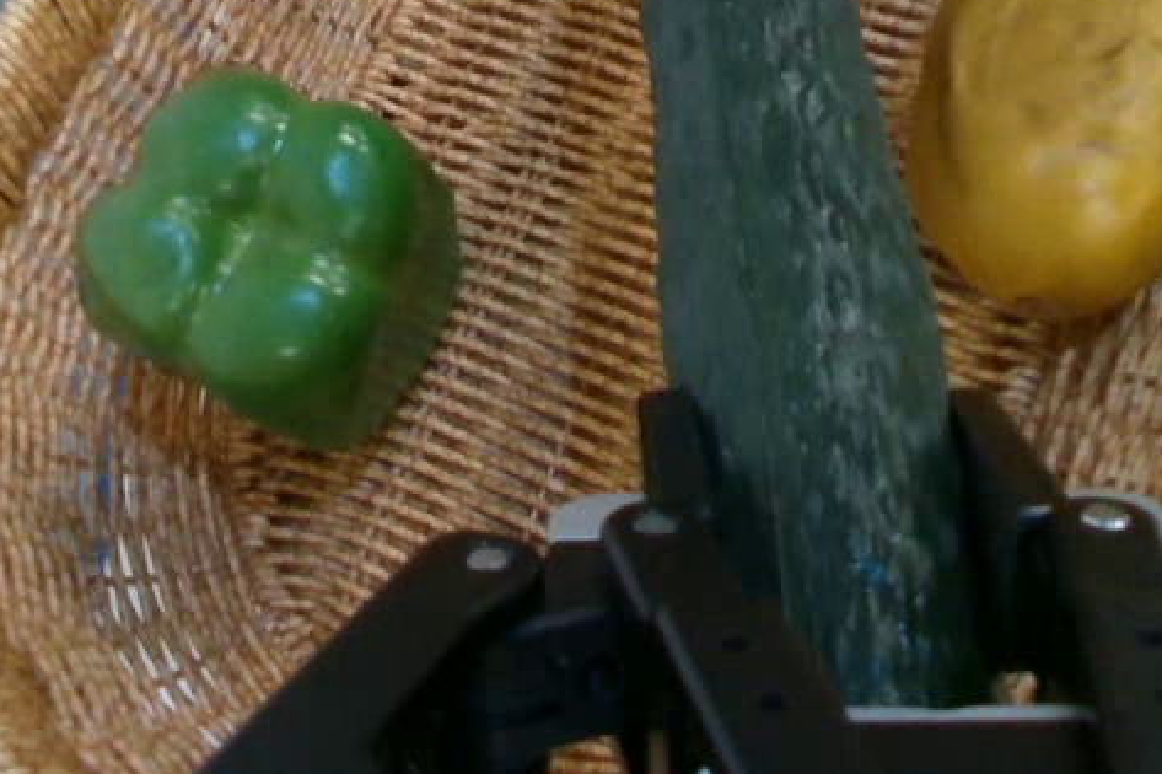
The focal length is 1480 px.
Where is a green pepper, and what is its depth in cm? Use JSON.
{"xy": [271, 256], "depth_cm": 26.8}
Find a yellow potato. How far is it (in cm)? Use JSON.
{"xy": [1072, 89], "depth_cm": 26.8}
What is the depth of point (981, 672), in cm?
15.0
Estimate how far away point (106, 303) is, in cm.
27.1
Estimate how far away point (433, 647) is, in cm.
11.8
